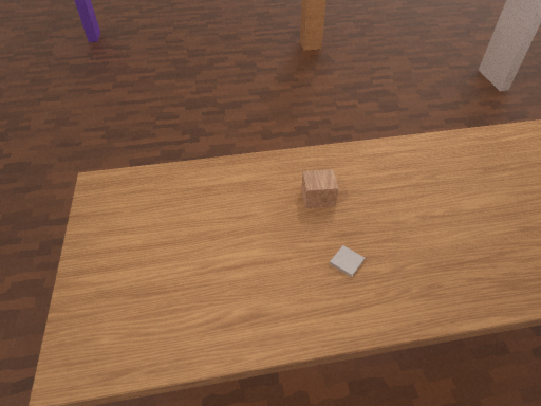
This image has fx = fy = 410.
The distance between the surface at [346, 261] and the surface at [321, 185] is 18.1 cm.
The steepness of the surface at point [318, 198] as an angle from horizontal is 90°.
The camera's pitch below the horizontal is 47°.
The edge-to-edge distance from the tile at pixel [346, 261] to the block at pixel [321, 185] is 11.8 cm.
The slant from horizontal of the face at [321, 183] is 0°.
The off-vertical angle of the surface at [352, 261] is 89°.
